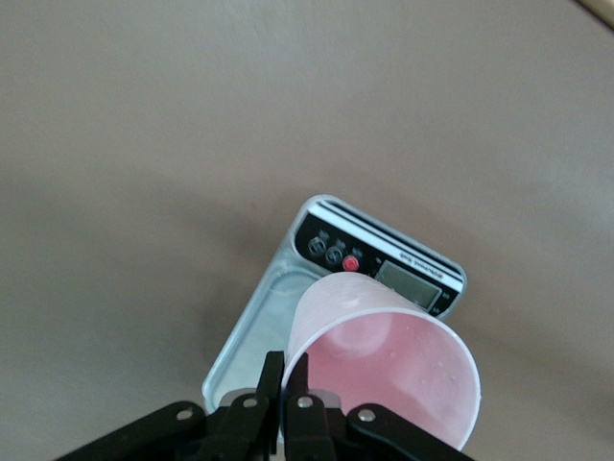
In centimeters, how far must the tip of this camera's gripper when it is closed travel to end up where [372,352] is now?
7.1

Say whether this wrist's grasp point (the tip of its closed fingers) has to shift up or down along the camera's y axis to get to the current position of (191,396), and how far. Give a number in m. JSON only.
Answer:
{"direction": "down", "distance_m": 0.083}

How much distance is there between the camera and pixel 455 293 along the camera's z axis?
0.974 ft

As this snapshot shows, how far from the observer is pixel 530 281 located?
1.057 feet

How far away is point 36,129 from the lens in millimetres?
256

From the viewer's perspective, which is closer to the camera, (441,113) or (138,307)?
(441,113)

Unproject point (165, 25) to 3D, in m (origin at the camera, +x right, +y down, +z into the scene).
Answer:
(-0.095, -0.138, 0.243)

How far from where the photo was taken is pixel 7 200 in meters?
0.269

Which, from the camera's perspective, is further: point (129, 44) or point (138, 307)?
point (138, 307)

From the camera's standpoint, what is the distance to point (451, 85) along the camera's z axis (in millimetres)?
268

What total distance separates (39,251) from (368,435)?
11.43 inches

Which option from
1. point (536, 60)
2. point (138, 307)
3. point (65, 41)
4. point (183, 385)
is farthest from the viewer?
point (183, 385)

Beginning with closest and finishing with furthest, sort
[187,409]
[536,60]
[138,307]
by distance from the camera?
1. [187,409]
2. [536,60]
3. [138,307]

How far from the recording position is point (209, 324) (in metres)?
0.313

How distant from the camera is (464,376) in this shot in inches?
5.91

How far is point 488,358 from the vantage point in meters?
0.344

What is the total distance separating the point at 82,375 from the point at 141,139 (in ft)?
0.693

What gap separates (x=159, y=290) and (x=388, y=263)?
0.183 m

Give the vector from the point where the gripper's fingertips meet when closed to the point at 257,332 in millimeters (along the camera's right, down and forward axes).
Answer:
(-29, 12, 116)

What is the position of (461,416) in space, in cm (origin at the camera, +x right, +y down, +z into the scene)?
(6.1, 7.3, 14.9)

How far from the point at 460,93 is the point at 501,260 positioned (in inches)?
5.61

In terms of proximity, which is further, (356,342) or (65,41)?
(65,41)

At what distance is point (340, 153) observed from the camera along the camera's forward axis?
10.92 inches

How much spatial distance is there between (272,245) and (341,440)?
0.199 metres

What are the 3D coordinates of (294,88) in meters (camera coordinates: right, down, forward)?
(-0.011, -0.103, 0.261)

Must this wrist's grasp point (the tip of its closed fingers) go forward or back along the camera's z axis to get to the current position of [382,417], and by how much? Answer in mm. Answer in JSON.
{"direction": "back", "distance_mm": 56}

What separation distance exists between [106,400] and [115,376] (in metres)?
0.027
